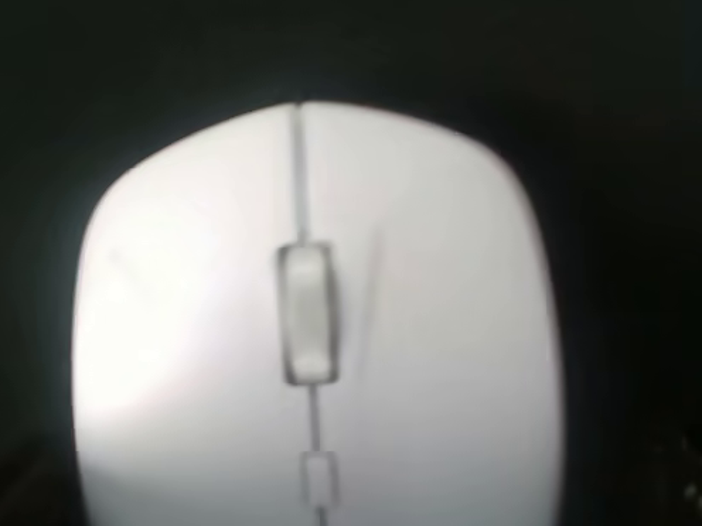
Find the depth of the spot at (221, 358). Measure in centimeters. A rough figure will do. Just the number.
9
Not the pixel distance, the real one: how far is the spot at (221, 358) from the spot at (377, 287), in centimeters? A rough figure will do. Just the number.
2
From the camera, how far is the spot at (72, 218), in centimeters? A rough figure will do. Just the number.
12
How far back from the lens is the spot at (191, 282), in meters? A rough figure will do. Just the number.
0.09
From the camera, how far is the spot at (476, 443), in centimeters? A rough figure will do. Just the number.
9
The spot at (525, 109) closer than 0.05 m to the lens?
No
